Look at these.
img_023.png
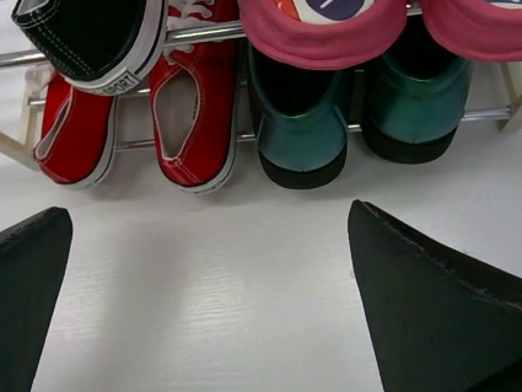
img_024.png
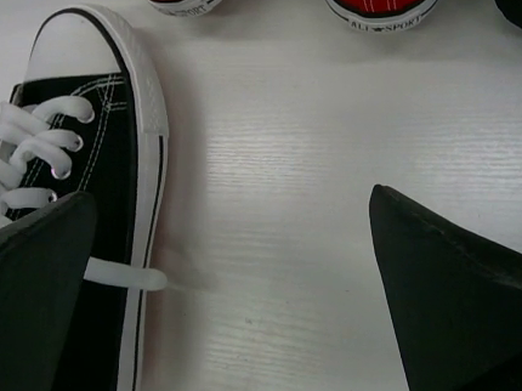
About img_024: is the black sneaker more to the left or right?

Left.

